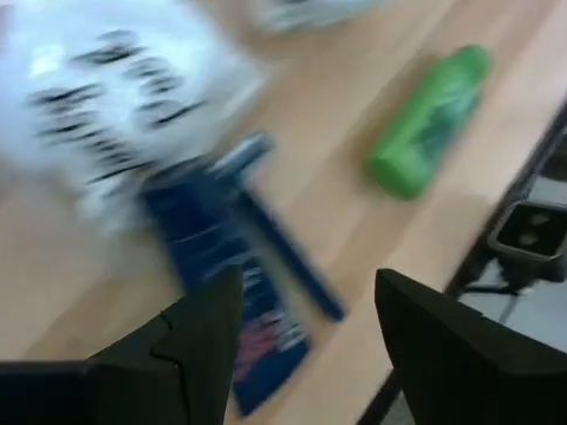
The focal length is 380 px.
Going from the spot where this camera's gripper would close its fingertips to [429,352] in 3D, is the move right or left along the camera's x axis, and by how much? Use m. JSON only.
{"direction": "right", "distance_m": 0.021}

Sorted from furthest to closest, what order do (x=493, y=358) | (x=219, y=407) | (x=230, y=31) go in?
1. (x=230, y=31)
2. (x=219, y=407)
3. (x=493, y=358)

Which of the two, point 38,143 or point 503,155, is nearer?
point 38,143

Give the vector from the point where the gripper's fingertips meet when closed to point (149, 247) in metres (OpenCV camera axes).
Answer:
(-0.064, -0.006, 0.050)

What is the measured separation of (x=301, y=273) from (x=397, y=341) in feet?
0.358

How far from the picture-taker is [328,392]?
22.8 cm

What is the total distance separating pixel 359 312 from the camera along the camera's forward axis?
9.13 inches

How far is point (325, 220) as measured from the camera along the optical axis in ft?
0.681

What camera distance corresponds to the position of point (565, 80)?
1.062ft

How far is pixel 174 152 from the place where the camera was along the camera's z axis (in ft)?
0.440

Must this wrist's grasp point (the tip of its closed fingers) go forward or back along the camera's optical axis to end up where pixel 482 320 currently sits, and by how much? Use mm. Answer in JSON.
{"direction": "back", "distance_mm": 36}

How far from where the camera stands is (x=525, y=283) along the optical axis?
253mm

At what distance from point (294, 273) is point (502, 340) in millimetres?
137

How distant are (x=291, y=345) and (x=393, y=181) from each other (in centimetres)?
10.1

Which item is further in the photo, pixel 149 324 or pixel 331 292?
pixel 331 292

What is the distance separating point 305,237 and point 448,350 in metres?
0.135

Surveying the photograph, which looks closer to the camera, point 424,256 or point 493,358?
point 493,358

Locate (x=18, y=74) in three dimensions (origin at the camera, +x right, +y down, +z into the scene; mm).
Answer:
(-75, -39, 105)

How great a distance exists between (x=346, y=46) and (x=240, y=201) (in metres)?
0.099

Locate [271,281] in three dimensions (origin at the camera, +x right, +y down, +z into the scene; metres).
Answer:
(-0.005, 0.027, 0.152)

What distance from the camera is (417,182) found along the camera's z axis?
20.3 centimetres

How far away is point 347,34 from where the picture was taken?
0.651 ft

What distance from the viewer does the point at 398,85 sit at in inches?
8.77

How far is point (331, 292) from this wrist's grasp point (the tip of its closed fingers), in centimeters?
11.0

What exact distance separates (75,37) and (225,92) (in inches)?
2.15

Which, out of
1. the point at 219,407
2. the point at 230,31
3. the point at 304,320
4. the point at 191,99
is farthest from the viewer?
the point at 304,320

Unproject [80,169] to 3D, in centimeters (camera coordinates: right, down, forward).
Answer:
(-6.5, -1.4, 12.1)
